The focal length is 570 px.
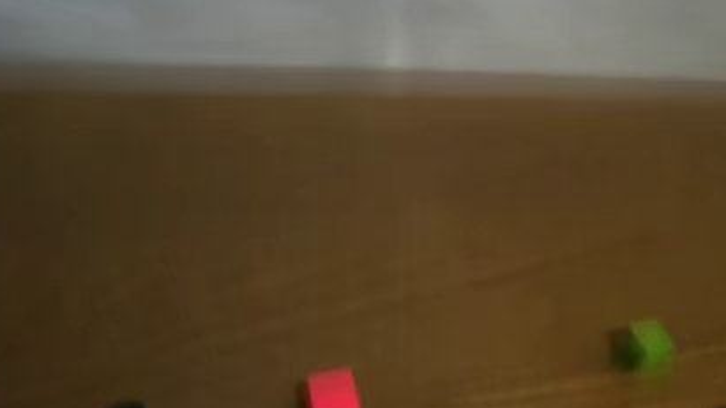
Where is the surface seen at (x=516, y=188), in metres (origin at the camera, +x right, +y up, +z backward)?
(0.147, 0.015, -0.536)

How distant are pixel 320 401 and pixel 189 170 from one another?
0.25 metres

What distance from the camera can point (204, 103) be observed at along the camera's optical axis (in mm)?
560

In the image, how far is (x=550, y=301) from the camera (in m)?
0.44

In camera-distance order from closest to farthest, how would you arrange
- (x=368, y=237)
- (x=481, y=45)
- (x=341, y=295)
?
(x=341, y=295) < (x=368, y=237) < (x=481, y=45)

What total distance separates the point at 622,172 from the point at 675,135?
0.14 meters

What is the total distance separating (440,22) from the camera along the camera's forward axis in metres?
0.61

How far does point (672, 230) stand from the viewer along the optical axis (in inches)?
20.66

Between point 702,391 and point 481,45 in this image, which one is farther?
point 481,45

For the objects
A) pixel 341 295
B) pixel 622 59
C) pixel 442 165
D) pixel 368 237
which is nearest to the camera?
pixel 341 295

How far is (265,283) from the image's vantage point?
0.41 metres

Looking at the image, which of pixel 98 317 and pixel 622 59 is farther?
pixel 622 59

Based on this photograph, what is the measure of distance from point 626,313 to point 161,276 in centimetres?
35.1

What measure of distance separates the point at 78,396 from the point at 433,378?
210 mm

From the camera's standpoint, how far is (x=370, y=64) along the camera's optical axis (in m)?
0.63

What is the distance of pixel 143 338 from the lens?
0.37m

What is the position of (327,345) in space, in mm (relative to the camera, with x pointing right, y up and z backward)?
(-22, -94, -381)

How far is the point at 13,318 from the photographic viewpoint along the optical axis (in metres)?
0.37

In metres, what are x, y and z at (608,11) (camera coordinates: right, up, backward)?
(0.286, 0.224, -0.648)

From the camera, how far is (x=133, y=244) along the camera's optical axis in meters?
0.42

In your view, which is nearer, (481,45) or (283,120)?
(283,120)

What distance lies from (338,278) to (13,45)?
37.0 cm

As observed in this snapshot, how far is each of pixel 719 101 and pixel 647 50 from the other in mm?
153
